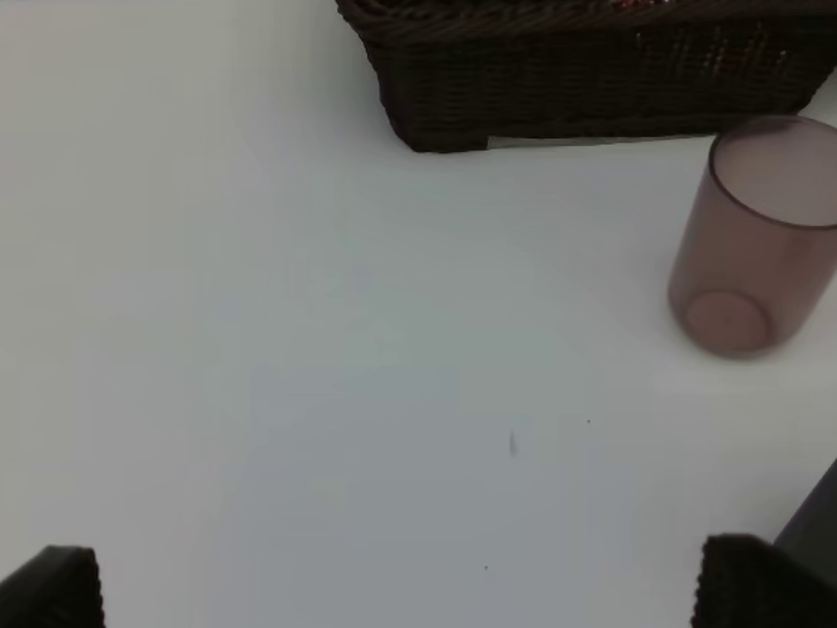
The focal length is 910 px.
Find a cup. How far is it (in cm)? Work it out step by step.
Pixel: (763, 234)
Opposite edges: (728, 357), (805, 118)
Apparent size = √((805 - 728)² + (357 - 118)²) = 251 px
Physical size ≈ 11.8 cm
Distance = focal length × physical size / apparent size = 910 × 11.8 / 251 = 42.8 cm
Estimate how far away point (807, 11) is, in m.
0.462
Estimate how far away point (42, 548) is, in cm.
40.6
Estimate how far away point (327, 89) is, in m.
0.612
